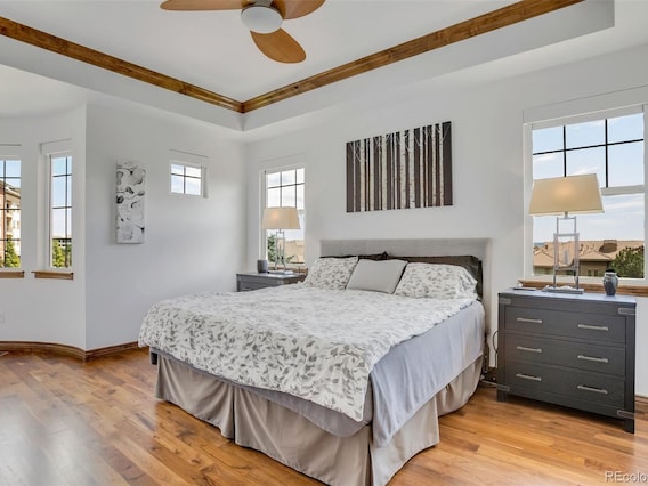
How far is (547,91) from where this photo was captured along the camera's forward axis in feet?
10.1

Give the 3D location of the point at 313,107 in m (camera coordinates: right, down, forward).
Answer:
(-0.12, -1.41, 3.99)

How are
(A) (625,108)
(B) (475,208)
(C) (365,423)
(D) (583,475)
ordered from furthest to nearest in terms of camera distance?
(B) (475,208), (A) (625,108), (D) (583,475), (C) (365,423)

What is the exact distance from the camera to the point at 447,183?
3562mm

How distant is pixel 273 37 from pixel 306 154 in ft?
7.08

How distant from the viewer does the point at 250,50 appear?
3.33m

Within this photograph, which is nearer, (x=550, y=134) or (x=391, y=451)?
(x=391, y=451)

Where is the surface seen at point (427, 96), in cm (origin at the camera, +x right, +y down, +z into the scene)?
(96, -137, 362)

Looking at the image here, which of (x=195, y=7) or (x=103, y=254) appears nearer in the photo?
(x=195, y=7)

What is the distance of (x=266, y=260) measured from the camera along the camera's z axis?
4.70 metres

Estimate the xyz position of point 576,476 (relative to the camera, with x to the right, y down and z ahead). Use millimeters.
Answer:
(1229, 1137, 1902)

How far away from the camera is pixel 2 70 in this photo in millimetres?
2927

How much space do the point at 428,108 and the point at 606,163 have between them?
1523 millimetres

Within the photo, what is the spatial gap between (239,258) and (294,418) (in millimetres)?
3603

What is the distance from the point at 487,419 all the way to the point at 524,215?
163cm

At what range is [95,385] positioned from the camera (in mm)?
3032

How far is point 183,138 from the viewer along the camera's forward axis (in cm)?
458

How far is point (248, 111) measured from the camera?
4.67 m

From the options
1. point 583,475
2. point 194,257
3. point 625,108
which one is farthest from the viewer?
point 194,257

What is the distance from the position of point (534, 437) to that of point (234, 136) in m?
4.38

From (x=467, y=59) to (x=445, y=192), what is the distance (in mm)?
1107

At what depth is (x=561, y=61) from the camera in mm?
2936

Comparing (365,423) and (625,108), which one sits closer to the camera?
(365,423)
